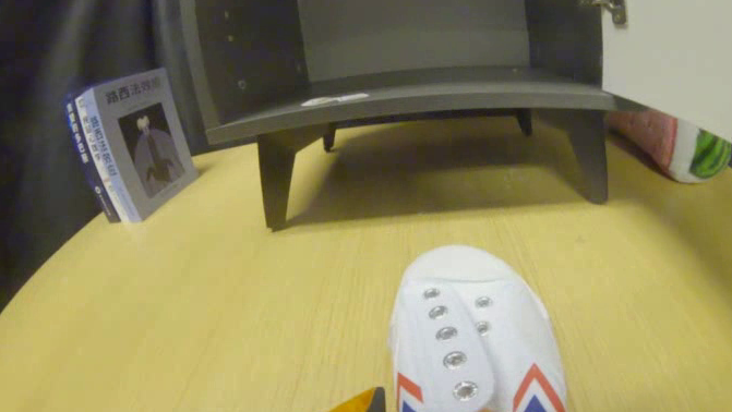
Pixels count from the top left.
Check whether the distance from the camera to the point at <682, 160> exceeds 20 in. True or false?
False
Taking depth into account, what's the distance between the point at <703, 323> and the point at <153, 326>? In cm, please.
Somewhere around 46.7 cm.
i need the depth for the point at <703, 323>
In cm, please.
I'd estimate 16.1 cm.
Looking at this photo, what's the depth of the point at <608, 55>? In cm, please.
I'd estimate 21.6 cm.
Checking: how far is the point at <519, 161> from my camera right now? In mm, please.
It's about 431 mm away.
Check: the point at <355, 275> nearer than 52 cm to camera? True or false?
True
